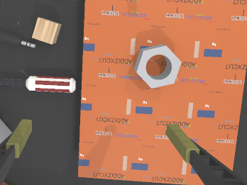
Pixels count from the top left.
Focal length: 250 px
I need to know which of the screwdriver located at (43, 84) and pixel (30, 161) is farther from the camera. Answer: pixel (30, 161)
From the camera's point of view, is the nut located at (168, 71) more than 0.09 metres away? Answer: yes
